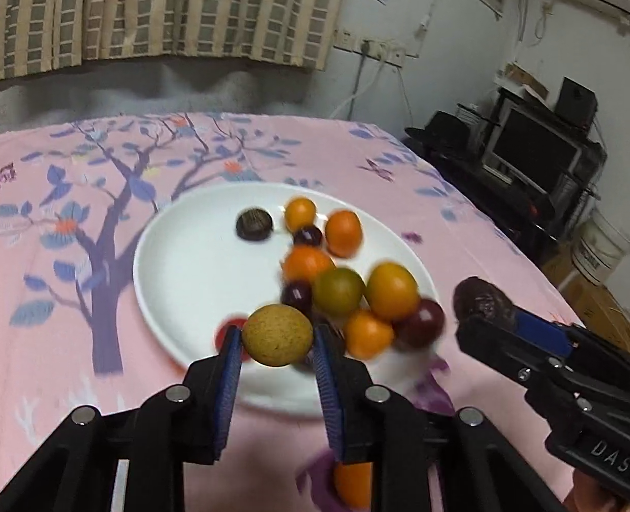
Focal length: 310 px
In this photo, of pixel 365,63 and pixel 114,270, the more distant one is pixel 365,63.
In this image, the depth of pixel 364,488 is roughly 13.5cm.
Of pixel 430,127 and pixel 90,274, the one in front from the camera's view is pixel 90,274.
